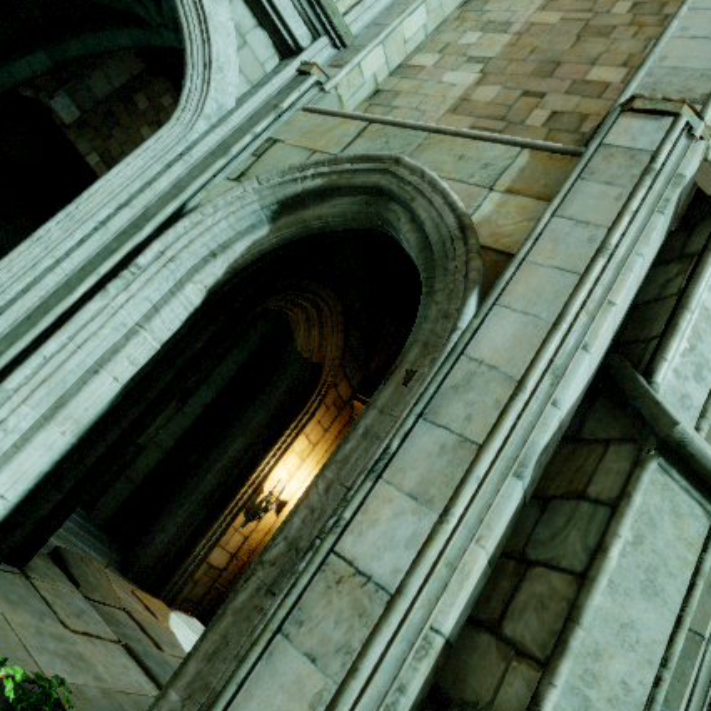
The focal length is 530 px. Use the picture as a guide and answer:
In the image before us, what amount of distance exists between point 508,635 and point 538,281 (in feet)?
7.40

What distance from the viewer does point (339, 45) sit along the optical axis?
22.5 feet

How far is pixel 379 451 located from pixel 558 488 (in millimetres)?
1267

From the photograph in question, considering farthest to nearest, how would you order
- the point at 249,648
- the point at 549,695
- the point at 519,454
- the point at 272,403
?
the point at 272,403 → the point at 519,454 → the point at 249,648 → the point at 549,695

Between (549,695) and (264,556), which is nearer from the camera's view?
(549,695)

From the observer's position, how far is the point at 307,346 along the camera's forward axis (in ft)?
30.7

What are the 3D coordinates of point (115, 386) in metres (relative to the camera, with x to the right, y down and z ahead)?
(-2.25, 0.27, 5.08)

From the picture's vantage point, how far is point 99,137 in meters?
13.9

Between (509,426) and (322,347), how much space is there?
6.42m

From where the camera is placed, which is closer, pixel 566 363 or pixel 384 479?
pixel 384 479

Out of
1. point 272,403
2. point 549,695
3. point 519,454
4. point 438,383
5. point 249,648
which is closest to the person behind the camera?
point 549,695

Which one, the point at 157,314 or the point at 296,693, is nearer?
the point at 296,693

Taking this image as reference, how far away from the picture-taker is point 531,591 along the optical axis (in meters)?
3.21

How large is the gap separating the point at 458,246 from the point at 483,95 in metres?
3.23

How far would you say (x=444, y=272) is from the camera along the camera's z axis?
13.7 feet

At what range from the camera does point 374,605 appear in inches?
114

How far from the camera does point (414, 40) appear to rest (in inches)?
293

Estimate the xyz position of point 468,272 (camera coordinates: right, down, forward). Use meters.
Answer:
(0.86, -0.64, 4.01)

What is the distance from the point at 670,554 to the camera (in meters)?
3.12

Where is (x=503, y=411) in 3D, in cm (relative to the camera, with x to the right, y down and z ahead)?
(90, 33, 327)

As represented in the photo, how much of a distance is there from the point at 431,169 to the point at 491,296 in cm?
187

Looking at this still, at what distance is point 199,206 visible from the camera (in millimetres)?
5725

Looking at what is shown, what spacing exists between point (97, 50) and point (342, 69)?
7773 mm
